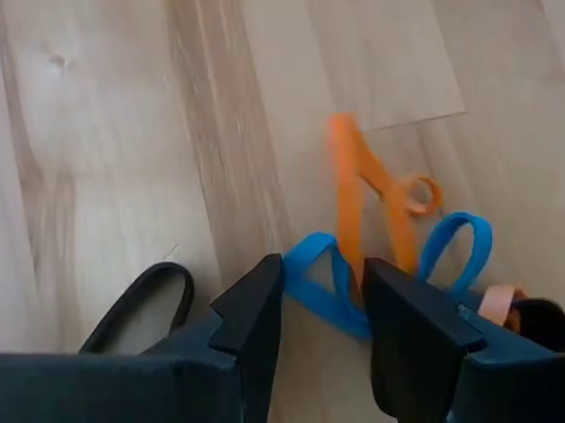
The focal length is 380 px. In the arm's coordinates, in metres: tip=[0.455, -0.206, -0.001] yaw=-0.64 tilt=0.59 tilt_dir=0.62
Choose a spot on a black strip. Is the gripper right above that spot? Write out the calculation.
Black strip: at (155, 276)
Where the gripper would land: (321, 281)
Gap right in the image ≈ -0.046 m
Gap up in the image ≈ 0.001 m
Image right, in the arm's axes = (cos(yaw), sin(yaw)) = (cos(-0.64), sin(-0.64)) = (0.802, -0.597)
Image up, in the arm's axes = (-sin(yaw), cos(yaw)) = (0.597, 0.802)
Move = gap right * image right + gap up * image up = -0.046 * (0.802, -0.597) + 0.001 * (0.597, 0.802) = (-0.036, 0.028) m
New position = tip + move = (0.455, -0.206) + (-0.036, 0.028) = (0.419, -0.178) m
Length of the move = sqrt((-0.036)^2 + 0.028^2) = 0.046 m
Lined up (within 0.02 m)? 0.046 >= 0.02, so no
